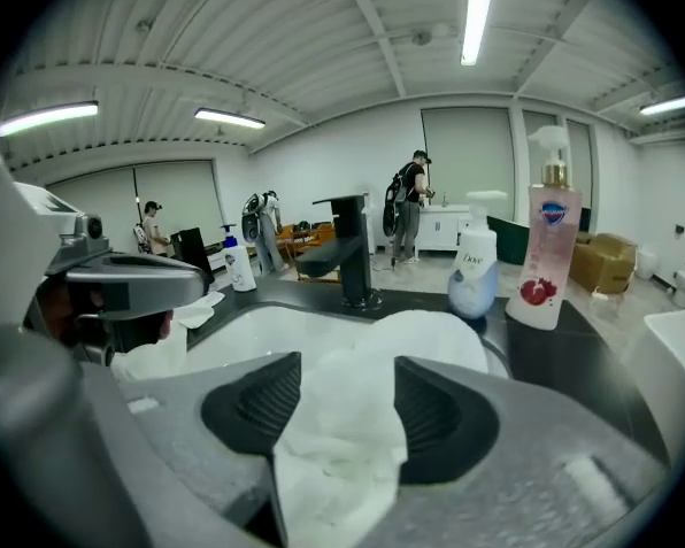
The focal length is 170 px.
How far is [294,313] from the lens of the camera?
328mm

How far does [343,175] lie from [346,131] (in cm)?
88.7

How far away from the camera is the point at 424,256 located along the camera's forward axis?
2.822m

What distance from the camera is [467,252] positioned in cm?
19.9

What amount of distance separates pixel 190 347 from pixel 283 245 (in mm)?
3476

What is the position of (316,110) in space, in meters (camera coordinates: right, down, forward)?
(-0.515, -3.203, 2.649)

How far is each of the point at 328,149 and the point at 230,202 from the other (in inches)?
102.60

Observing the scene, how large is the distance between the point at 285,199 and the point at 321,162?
4.235ft

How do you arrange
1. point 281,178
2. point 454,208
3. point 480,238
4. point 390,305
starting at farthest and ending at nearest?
point 281,178, point 454,208, point 390,305, point 480,238

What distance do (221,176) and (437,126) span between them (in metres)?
4.634

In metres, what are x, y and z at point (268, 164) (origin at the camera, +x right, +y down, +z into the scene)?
(-1.885, -2.762, 3.799)

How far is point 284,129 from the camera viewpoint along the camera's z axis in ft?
10.117

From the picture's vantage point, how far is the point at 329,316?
29.8 centimetres

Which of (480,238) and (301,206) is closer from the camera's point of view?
(480,238)

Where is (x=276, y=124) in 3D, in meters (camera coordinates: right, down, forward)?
(-1.433, -3.216, 2.934)

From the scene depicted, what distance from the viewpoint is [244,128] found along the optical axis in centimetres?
272.9

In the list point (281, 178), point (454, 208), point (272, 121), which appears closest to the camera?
point (454, 208)

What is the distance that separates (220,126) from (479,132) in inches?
174.56

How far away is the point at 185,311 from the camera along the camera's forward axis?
26.6cm

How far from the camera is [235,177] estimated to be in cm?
359.9

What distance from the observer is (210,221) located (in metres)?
3.402

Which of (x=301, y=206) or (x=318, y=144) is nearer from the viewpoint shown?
(x=318, y=144)

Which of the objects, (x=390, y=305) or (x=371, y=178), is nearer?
(x=390, y=305)
